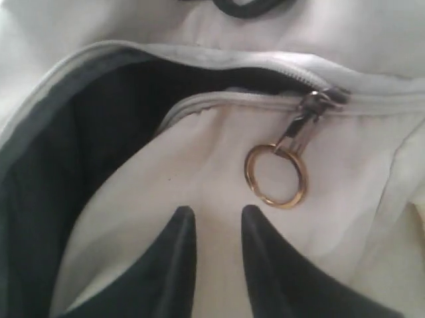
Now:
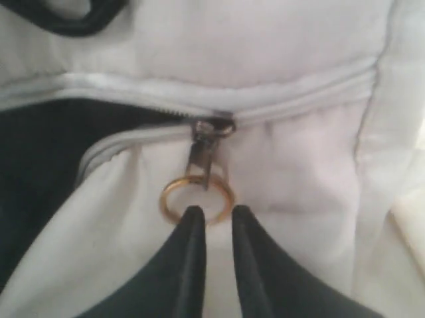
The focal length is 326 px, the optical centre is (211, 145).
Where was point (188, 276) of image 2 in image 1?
on the gripper
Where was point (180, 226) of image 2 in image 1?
on the gripper
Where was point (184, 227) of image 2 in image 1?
on the gripper
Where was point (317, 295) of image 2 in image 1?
on the gripper
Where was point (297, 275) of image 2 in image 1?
on the gripper
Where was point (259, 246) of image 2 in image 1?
on the gripper
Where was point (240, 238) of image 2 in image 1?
on the gripper
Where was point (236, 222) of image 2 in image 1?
on the gripper
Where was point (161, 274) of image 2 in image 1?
on the gripper
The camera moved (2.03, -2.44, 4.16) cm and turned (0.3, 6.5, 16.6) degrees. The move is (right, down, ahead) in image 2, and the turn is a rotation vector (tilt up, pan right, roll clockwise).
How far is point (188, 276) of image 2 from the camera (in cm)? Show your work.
In image 1: it moves with the camera, so can't triangulate
Depth by eye ≈ 7.6 cm
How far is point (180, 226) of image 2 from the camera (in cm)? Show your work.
In image 1: it moves with the camera, so can't triangulate
Depth by eye ≈ 10.1 cm
